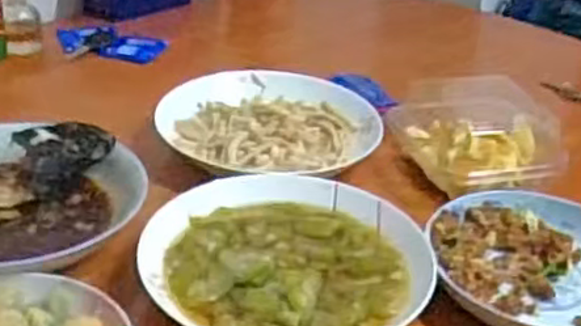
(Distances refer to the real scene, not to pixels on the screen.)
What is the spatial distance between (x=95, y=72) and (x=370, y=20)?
1.569 feet

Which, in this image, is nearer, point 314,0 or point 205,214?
point 205,214

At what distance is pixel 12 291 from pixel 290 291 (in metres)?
0.184

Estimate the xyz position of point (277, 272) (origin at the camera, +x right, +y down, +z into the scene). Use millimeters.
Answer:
(-9, 78, 605)

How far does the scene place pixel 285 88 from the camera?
0.870 meters

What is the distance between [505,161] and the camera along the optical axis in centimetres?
74.8

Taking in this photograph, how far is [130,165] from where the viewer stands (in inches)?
27.10

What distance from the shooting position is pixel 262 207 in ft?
2.231

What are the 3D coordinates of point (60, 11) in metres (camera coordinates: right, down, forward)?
(-0.295, -0.196, 1.098)

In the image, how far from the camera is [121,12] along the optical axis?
110.3 cm

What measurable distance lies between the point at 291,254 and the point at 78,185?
0.606ft

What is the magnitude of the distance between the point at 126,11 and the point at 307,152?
0.447 m

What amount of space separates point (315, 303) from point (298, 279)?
29mm

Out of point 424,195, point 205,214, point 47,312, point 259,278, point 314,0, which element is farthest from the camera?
point 314,0

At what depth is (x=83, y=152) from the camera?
68.7cm

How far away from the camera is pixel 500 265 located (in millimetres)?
644

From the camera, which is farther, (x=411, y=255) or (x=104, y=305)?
(x=411, y=255)

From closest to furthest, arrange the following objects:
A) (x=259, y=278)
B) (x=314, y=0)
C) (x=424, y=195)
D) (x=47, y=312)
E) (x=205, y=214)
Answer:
(x=47, y=312) < (x=259, y=278) < (x=205, y=214) < (x=424, y=195) < (x=314, y=0)

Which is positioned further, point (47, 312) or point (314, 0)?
point (314, 0)

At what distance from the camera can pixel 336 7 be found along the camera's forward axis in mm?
1283

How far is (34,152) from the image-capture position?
2.223ft

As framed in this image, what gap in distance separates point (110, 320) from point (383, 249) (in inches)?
8.25

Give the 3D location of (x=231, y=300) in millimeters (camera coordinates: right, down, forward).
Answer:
(-40, 93, 577)
